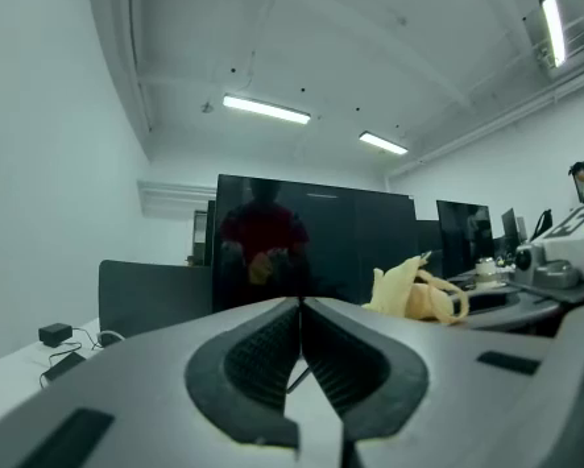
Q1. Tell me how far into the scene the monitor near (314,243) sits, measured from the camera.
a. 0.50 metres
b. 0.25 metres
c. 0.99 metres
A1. a. 0.50 metres

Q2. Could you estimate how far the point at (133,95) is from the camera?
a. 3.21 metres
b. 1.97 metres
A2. b. 1.97 metres

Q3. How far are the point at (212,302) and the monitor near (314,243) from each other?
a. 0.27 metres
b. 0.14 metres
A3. a. 0.27 metres

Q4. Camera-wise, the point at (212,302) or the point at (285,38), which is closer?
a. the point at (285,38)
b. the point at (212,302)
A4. b. the point at (212,302)

